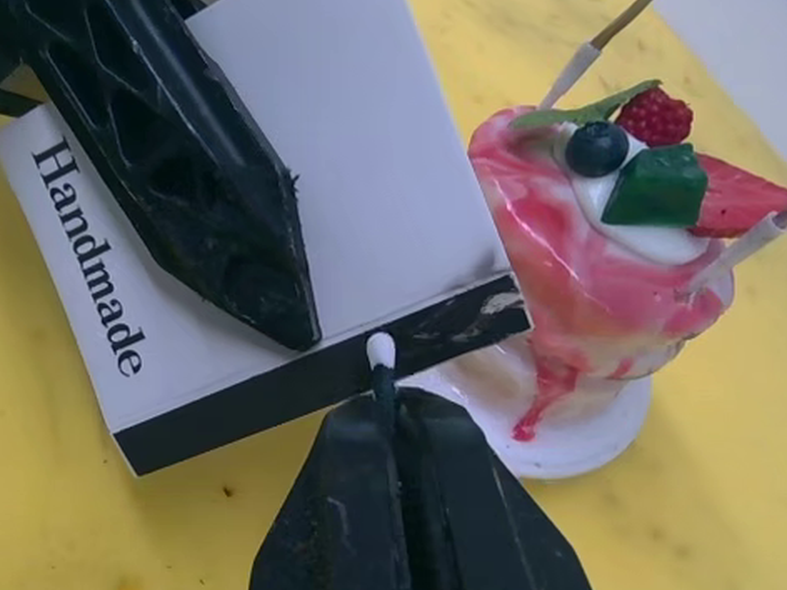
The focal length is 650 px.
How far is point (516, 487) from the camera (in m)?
0.07
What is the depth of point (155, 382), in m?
0.12
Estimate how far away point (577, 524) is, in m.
0.20
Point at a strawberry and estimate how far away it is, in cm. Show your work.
Location: (657, 119)
Endpoints: (627, 101), (687, 135)
Span in the image = √((687 - 627)² + (135 - 101)²) = 69 px
Physical span ≈ 1.8 cm
Depth = focal length × physical span / span in the image = 650 × 1.8 / 69 = 17.0 cm
